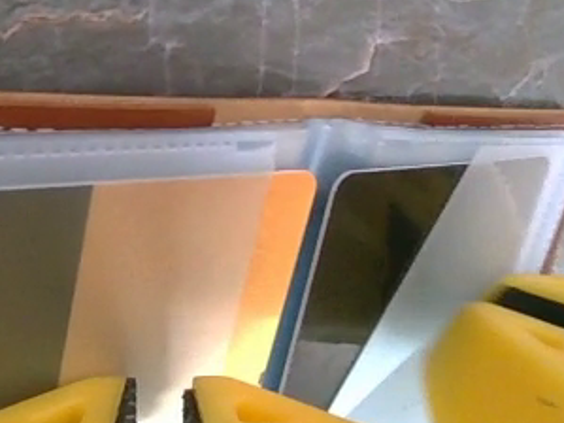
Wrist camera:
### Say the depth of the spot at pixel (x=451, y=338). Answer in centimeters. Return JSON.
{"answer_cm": 12.3}

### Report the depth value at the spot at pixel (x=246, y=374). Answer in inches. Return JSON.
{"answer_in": 4.3}

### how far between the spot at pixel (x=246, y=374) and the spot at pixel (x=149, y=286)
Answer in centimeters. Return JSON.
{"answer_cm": 2.6}

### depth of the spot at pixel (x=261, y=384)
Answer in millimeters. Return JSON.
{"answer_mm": 113}

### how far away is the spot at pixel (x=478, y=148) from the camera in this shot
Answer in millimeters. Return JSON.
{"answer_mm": 132}

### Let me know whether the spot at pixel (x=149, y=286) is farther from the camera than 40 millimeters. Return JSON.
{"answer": true}

